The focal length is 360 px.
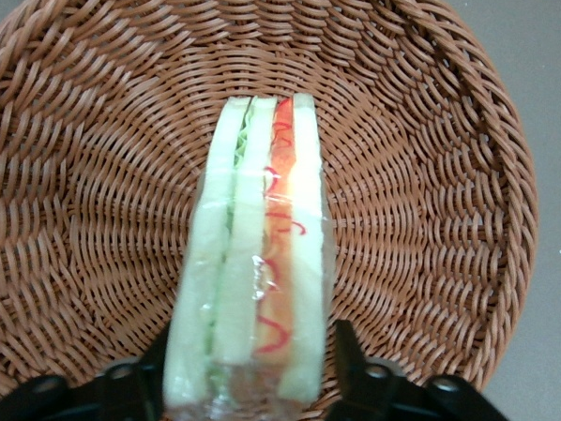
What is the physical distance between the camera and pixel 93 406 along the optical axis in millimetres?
99

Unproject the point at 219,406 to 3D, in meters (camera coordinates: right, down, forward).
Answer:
(-0.018, 0.058, 0.107)

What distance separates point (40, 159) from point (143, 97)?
0.064 meters

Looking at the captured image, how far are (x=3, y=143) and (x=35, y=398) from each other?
0.138 meters

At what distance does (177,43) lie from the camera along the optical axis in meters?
0.204

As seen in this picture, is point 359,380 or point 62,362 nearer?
point 359,380

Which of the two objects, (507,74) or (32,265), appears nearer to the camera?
(32,265)

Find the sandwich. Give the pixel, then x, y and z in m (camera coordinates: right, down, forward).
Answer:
(253, 268), at (-0.009, 0.021, 0.128)

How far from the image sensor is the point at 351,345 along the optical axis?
129 millimetres

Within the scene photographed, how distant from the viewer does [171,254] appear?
0.720ft

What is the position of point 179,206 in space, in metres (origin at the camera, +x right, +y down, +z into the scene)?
(-0.060, -0.002, 0.218)

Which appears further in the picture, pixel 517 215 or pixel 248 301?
pixel 517 215

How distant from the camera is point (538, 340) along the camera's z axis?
247mm

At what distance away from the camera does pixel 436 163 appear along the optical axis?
0.210 m

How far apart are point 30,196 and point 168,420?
15.0cm

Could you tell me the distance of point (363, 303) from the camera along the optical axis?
224 millimetres

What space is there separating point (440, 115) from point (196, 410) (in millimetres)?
181

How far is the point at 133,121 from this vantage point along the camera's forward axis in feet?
0.696
